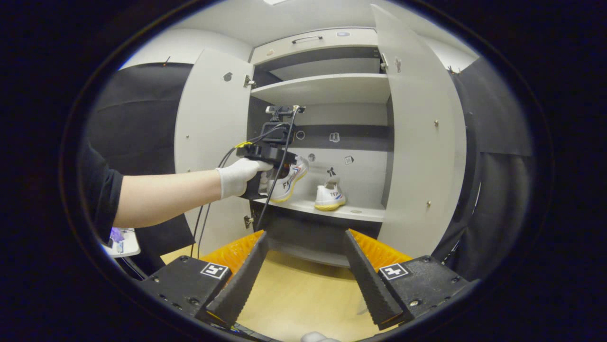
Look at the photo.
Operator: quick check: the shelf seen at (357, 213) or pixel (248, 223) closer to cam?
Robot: The shelf seen at (357, 213).
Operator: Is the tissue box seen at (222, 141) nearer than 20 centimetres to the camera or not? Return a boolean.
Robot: I can't answer that: there isn't a tissue box in the photo.
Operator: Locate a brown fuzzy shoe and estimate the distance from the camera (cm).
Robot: I can't find the brown fuzzy shoe in this picture.
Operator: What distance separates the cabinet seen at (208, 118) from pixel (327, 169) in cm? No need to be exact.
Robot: 52 centimetres.
